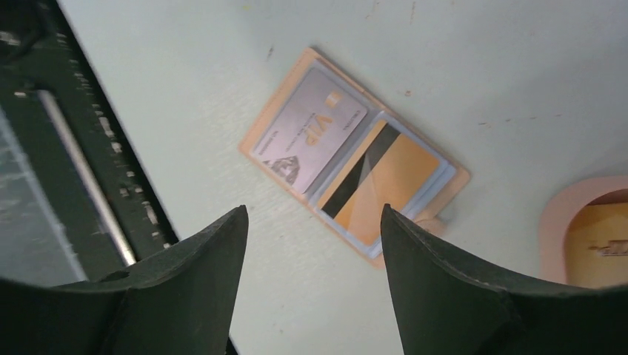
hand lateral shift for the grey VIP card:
right by 0.004 meters
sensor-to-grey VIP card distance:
0.249 meters
